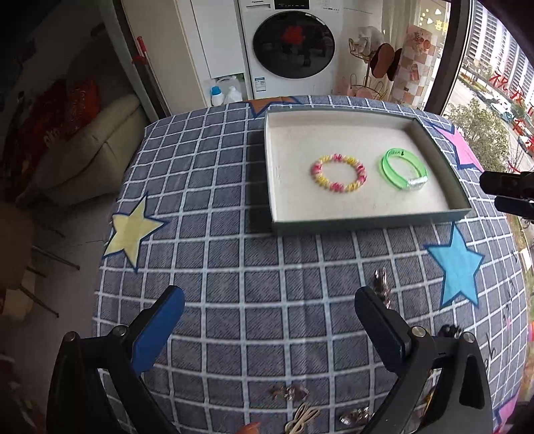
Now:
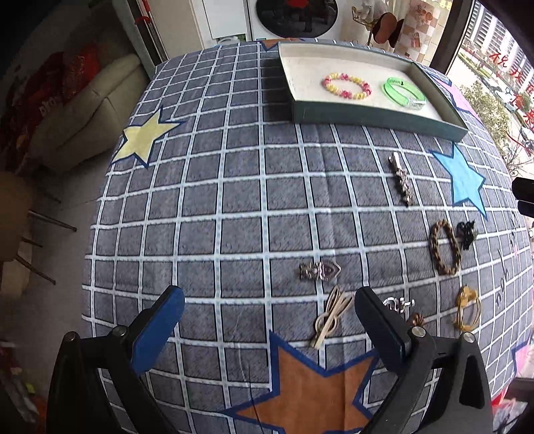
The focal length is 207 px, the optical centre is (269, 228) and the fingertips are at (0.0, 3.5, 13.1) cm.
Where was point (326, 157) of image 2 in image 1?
[307, 281]
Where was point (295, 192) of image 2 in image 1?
[273, 322]
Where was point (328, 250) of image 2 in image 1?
[300, 376]
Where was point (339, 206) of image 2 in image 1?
[314, 336]
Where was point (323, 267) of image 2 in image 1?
[294, 390]
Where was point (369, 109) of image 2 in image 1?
[360, 220]
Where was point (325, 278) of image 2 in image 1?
[294, 400]
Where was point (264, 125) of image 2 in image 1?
[245, 238]
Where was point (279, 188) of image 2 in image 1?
[257, 318]
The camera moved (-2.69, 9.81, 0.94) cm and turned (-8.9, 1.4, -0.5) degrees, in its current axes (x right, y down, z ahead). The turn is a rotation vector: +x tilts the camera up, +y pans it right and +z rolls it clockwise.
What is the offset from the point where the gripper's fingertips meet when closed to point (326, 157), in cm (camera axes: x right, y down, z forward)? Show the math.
In image 1: (307, 281)
Lens distortion: too large to triangulate
Depth: about 20.4 cm
Right of the camera: about 6.1 cm
Down from the camera: about -7.6 cm
From the fingertips = (right, down, depth) - fingertips = (6.1, -7.6, 20.4) - (0.0, 3.5, 13.1) = (6.1, -11.1, 7.3) cm
Is that point where the fingertips would close? no
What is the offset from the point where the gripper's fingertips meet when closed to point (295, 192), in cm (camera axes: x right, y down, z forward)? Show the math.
In image 1: (273, 322)
Lens distortion: too large to triangulate
Depth: about 19.3 cm
Right of the camera = (x - centre x) * depth / focal length = (295 - 269) * 19.3 / 207 = 2.4 cm
Down from the camera = (y - centre y) * depth / focal length = (192 - 228) * 19.3 / 207 = -3.4 cm
From the fingertips = (right, down, depth) - fingertips = (2.4, -3.4, 19.3) - (0.0, 3.5, 13.1) = (2.4, -6.9, 6.2) cm
Is that point where the fingertips would close? no
